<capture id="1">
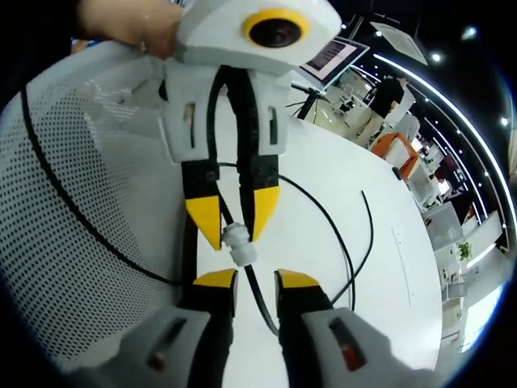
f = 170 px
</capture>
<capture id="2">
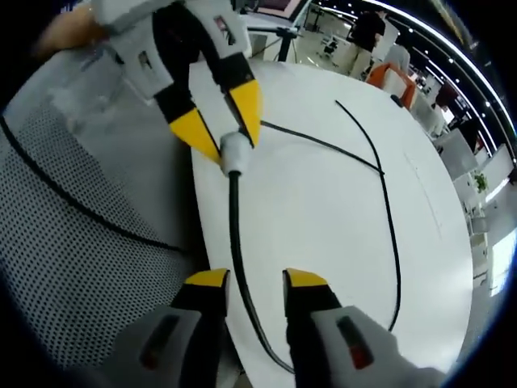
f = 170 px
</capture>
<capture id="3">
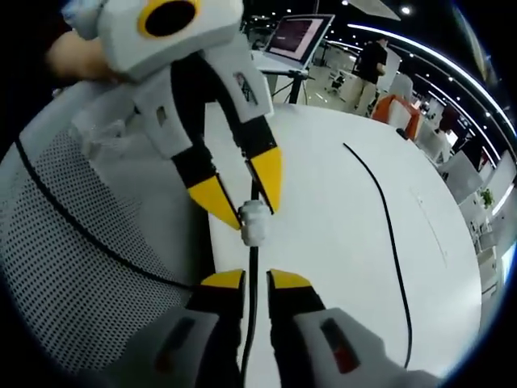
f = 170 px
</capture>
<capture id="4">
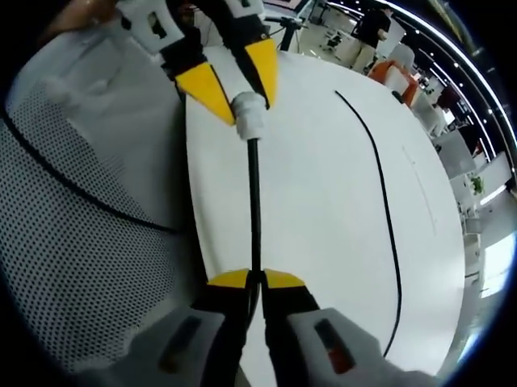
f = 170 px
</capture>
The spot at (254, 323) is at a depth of 0.149 meters.
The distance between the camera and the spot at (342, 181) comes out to 0.247 meters.
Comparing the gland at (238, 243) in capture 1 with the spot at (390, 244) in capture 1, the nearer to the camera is the gland at (238, 243) in capture 1.
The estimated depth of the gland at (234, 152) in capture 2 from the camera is 0.108 meters.
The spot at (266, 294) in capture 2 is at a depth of 0.169 meters.
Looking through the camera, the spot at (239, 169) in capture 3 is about 0.309 meters away.
